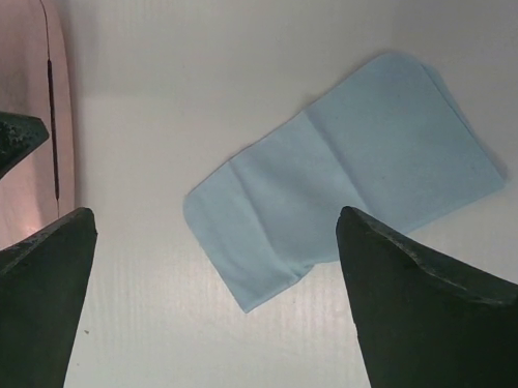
From the hand's current position, the light-blue cloth at (x=377, y=151) is to the right.
The depth of the light-blue cloth at (x=377, y=151) is 19 centimetres.
